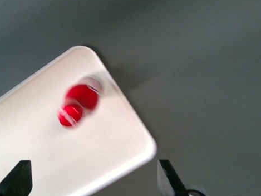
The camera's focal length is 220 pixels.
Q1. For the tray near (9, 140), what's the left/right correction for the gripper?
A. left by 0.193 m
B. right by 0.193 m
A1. A

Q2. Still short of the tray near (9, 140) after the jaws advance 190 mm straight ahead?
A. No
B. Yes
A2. B

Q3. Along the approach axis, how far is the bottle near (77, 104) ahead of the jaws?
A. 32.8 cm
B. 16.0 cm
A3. B

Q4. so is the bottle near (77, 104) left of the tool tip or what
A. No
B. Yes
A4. B

